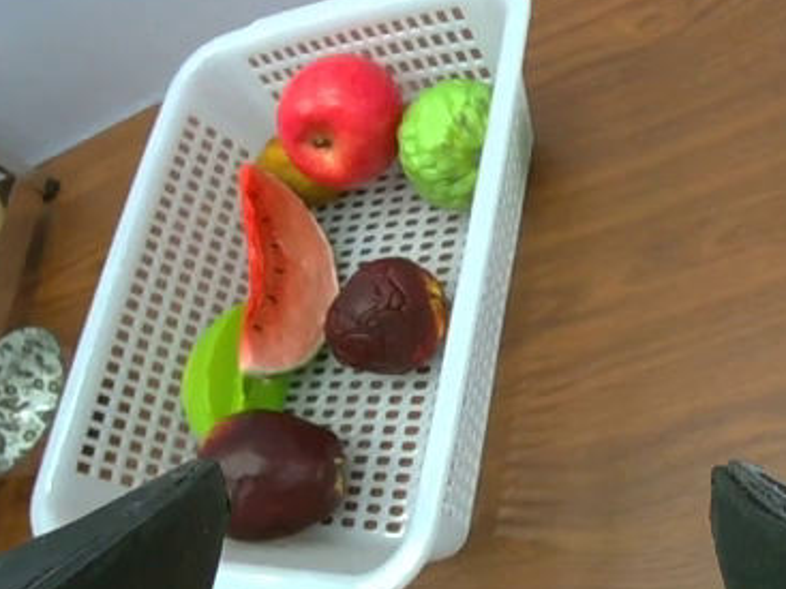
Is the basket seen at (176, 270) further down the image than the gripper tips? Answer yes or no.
no
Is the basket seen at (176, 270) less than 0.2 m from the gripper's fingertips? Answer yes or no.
no
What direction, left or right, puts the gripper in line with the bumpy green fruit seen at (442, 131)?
left
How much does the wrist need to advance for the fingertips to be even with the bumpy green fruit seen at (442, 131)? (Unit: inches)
approx. 12.9 in
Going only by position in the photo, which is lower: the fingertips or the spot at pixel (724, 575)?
the spot at pixel (724, 575)
